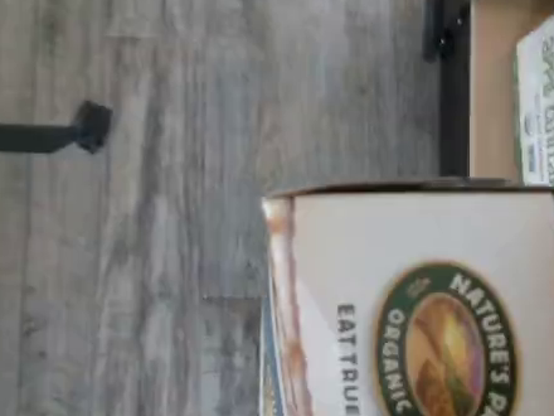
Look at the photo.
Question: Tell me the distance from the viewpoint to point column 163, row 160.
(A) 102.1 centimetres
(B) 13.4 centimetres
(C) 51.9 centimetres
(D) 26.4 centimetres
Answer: C

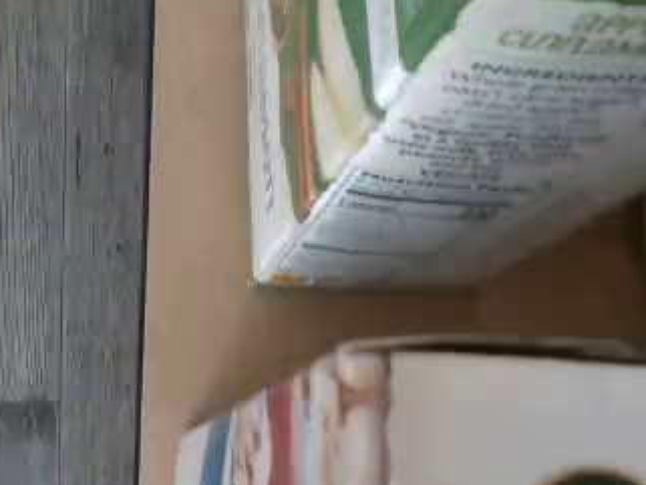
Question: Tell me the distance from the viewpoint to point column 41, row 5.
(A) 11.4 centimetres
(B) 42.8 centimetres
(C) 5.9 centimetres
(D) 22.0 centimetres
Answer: B

